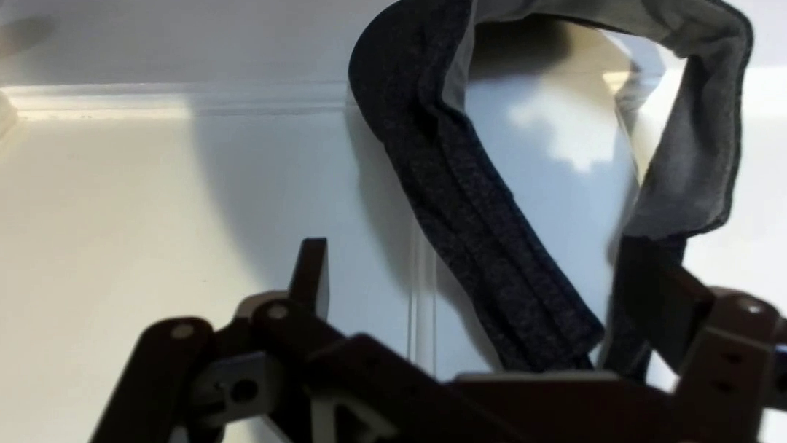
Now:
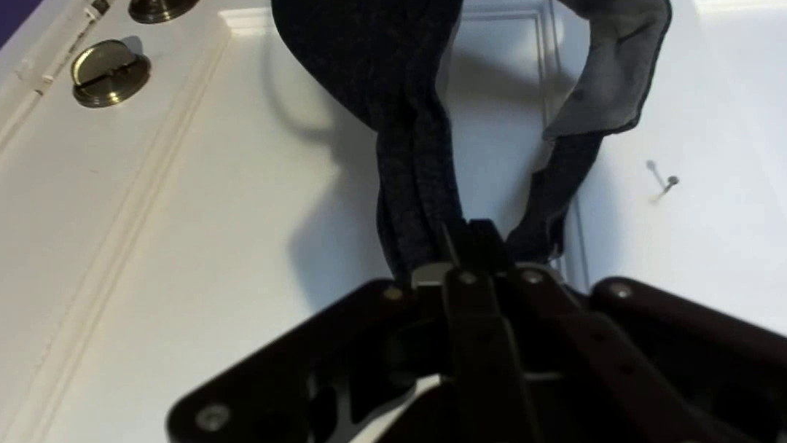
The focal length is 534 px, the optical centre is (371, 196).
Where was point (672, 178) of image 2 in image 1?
hidden
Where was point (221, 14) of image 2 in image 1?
[1, 91]
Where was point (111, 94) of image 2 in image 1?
out of view
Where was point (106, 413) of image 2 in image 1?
out of view
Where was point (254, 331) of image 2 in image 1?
out of view
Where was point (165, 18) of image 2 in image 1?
out of view
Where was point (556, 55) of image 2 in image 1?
hidden
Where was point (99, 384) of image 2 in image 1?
out of view
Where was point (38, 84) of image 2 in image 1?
out of view
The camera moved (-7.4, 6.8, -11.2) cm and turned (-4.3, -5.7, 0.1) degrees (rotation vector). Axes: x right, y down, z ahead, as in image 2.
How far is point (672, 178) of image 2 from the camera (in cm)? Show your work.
In image 1: hidden, so can't triangulate
Depth ≈ 30.3 cm
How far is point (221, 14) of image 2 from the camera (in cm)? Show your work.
In image 1: (1, 91)
Lens distortion: small
With the camera's turn undone = (1, 91) rotated by (4.3, 5.7, -0.1) degrees = (69, 57)
Shift in x = 69 - 221 = -152 px
Pixels from centre = 69 - 371 = -302 px
Depth = (focal length * move right - pixels from centre * move ahead) / shift = (534 * (-7.4) - (-302) * (-11.2)) / (-152) = (-3951.6 - 3382.4) / (-152) = -7334 / (-152) = 48.2 cm
